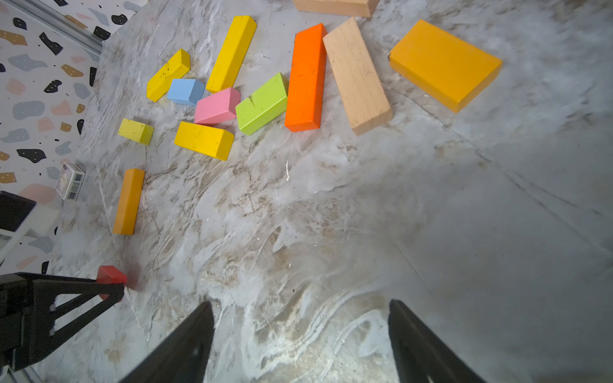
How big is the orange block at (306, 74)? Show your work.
Real size ≈ 9.1 cm
Opposite edges: (301, 131), (311, 27)
Apparent size = sqrt((311 - 301)^2 + (131 - 27)^2) = 104 px
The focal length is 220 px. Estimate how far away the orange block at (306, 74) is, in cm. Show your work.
Depth = focal length * real size / apparent size = 220 * 9.1 / 104 = 19.2 cm
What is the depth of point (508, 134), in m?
0.12
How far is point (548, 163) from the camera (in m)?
0.11
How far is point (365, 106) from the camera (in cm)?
15.6
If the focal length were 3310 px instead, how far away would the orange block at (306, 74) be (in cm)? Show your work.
Depth = focal length * real size / apparent size = 3310 * 9.1 / 104 = 289.6 cm
